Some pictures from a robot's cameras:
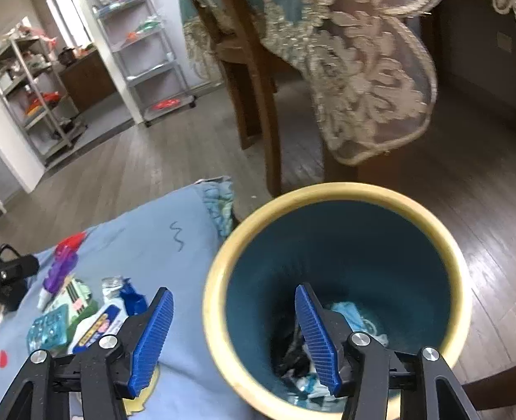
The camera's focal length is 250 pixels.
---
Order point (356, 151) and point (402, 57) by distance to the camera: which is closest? Point (402, 57).
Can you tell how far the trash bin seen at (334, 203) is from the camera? 29.8 cm.
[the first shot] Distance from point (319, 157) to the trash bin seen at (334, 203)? 53.1 cm.
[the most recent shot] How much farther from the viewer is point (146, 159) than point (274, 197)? 38.4 cm.
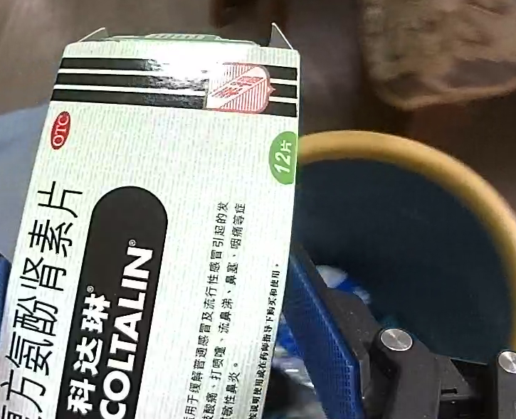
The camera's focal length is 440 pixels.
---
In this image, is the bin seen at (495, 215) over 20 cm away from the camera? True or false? True.
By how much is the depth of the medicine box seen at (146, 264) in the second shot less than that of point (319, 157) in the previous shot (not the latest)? 69.3 cm.
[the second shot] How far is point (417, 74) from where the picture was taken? 30.7 cm.
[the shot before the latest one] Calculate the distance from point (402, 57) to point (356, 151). 13.2 cm.
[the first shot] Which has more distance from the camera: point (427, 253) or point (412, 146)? Point (412, 146).
